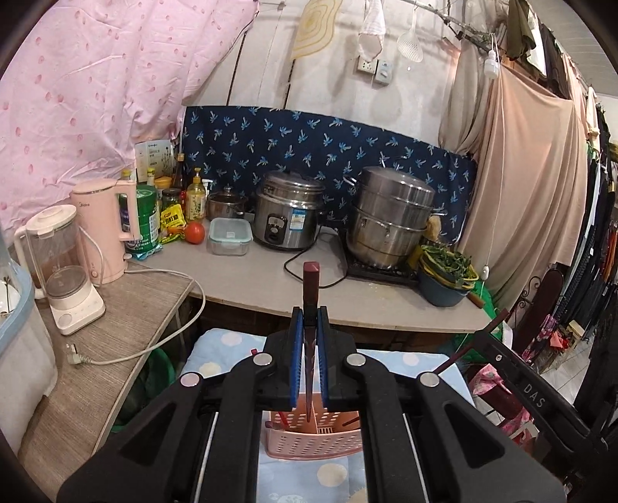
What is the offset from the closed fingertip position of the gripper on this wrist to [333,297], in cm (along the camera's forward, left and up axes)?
(56.0, -7.2, -10.3)

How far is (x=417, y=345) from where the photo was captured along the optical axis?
0.82m

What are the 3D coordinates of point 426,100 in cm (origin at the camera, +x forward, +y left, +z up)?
(95.2, -61.0, 78.5)

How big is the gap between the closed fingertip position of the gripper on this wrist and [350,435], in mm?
244

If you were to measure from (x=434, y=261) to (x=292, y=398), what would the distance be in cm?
78.3

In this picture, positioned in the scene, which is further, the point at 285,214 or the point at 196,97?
the point at 196,97

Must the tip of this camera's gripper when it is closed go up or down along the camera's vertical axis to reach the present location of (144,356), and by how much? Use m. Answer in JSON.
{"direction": "down", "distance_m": 0.160}

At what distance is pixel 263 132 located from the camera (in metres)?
0.94

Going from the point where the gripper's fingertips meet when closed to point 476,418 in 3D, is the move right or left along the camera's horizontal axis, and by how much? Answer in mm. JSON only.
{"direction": "right", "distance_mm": 46}

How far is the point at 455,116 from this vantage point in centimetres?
91.0

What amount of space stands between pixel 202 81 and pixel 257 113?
1.113 ft

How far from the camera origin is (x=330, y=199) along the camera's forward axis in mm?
1100

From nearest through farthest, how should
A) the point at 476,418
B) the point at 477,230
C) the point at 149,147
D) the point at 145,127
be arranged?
the point at 476,418
the point at 145,127
the point at 149,147
the point at 477,230

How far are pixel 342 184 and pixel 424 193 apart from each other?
1.451ft

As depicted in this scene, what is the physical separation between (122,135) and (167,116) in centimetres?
26.5

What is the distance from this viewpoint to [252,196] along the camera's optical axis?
1.09 metres

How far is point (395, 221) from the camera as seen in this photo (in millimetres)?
726

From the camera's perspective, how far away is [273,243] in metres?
0.84

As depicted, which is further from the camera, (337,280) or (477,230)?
(477,230)

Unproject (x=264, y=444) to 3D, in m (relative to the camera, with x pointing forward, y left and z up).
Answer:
(0.300, 0.077, -0.329)

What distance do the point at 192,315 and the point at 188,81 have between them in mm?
956

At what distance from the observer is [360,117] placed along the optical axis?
100.7 cm

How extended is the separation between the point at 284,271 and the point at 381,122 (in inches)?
33.89

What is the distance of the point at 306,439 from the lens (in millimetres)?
234

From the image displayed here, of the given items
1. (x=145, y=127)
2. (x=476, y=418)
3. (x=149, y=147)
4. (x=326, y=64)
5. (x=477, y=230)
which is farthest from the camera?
(x=477, y=230)

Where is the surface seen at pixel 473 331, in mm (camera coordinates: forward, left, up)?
(652, -575, -282)

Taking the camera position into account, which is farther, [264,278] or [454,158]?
[454,158]
